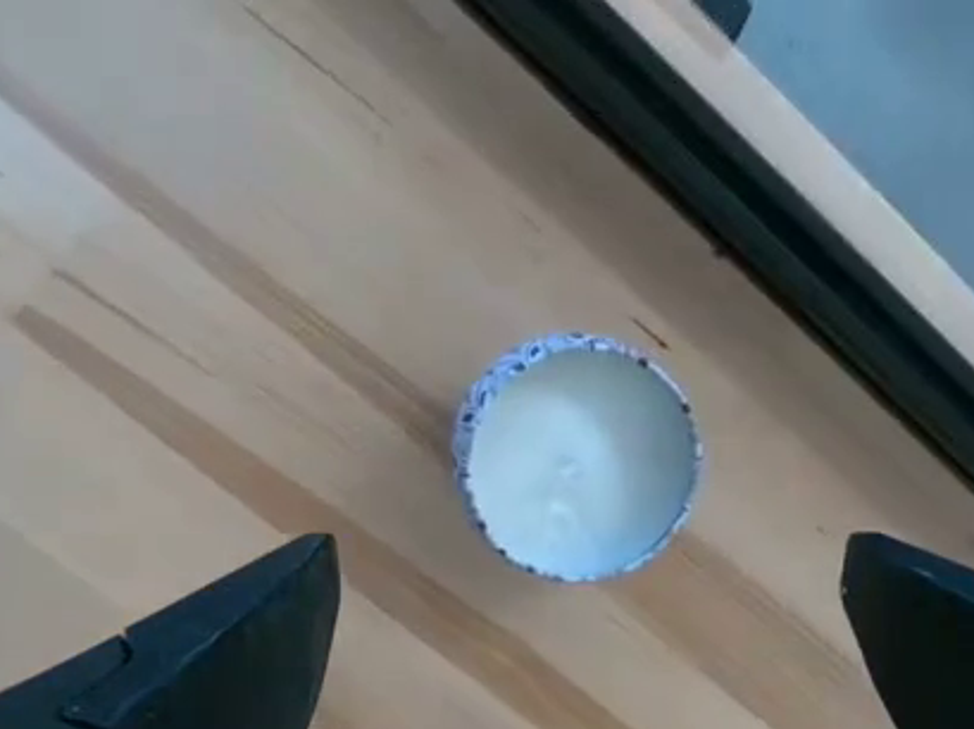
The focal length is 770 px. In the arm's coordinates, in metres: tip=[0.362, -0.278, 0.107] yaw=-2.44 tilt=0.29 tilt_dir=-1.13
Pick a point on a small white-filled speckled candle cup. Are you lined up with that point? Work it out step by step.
Small white-filled speckled candle cup: at (577, 458)
Going straight down, the gripper lands at: (550, 476)
Error right in the image ≈ 0.007 m
Error up in the image ≈ 0.004 m
Image right, in the arm's axes = (cos(yaw), sin(yaw)) = (cos(-2.44), sin(-2.44)) = (-0.764, -0.645)
Image up, in the arm's axes = (-sin(yaw), cos(yaw)) = (0.645, -0.764)
Move = error right · image right + error up · image up = 0.007 · (-0.764, -0.645) + 0.004 · (0.645, -0.764) = (-0.003, -0.008) m
New position = tip + move = (0.362, -0.278) + (-0.003, -0.008) = (0.359, -0.286) m
Length of the move = √((-0.003)² + (-0.008)²) = 0.009 m
Lined up (within 0.02 m)? 0.009 < 0.02, so yes
